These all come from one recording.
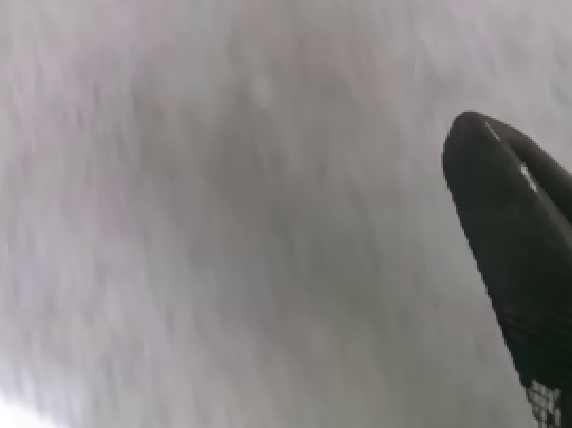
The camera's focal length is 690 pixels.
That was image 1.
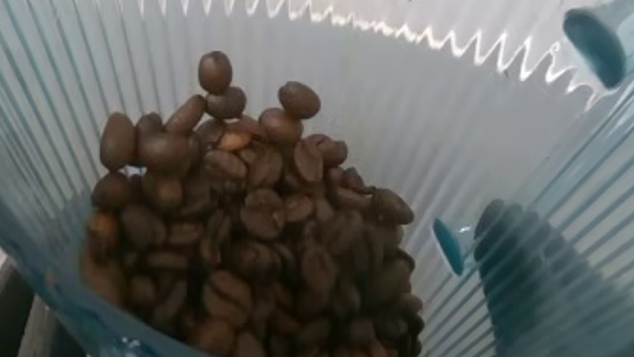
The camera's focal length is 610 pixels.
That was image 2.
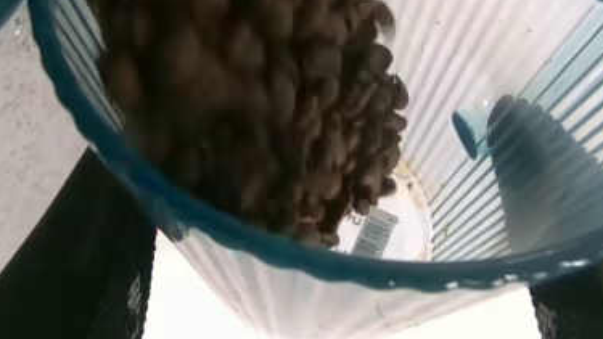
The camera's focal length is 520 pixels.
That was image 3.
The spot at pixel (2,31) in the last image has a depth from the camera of 23.7 centimetres.
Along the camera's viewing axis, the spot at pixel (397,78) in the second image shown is 14.5 centimetres out.
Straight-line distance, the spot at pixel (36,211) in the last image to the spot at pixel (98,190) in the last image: 36.2 centimetres.
